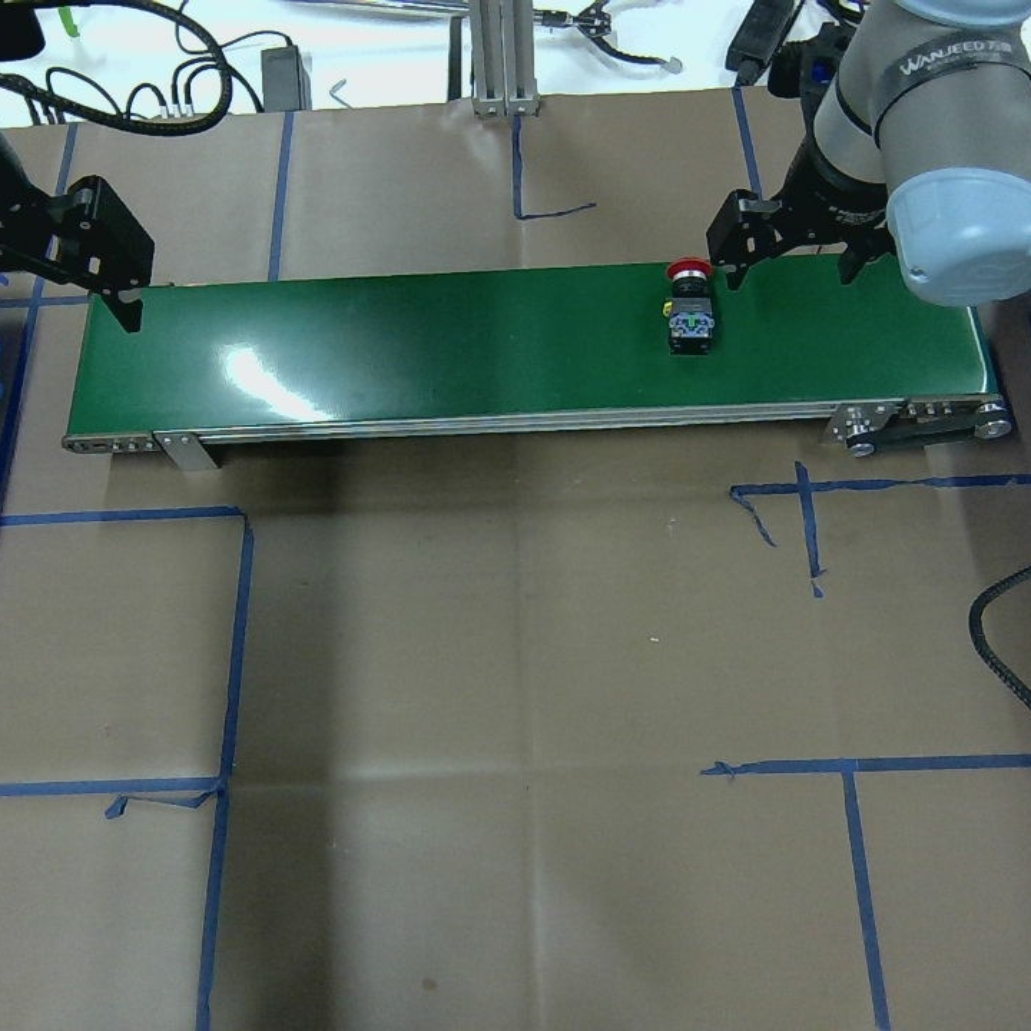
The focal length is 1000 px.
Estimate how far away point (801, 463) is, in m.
0.89
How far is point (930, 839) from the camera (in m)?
0.75
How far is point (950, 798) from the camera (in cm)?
76.5
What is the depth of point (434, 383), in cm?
86.3
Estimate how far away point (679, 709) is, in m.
0.80
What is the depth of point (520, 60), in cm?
100.4
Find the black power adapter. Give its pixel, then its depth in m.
(287, 82), 1.210 m
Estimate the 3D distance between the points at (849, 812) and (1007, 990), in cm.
15.4
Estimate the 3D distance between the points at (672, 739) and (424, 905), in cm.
22.9
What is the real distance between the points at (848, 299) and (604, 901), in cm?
53.9
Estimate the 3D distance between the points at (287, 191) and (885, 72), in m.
0.68
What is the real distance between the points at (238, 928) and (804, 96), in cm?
70.7
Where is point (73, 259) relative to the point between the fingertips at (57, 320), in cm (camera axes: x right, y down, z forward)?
3.6, -1.9, -6.4
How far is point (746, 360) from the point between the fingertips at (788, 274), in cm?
8.6
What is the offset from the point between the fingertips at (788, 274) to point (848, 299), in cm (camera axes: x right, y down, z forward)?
7.3, 0.5, 7.2
